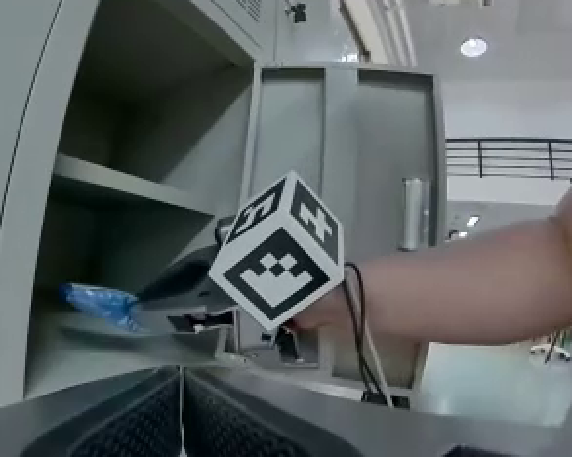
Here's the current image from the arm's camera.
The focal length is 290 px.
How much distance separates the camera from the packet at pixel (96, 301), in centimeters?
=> approximately 23.0 centimeters
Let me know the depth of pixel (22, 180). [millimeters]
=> approximately 142 millimeters
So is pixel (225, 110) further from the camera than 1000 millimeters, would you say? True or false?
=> false
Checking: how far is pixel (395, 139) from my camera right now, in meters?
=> approximately 0.398 meters
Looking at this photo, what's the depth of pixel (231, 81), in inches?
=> approximately 17.1 inches
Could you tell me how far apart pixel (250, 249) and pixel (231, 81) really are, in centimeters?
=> approximately 35.3 centimeters
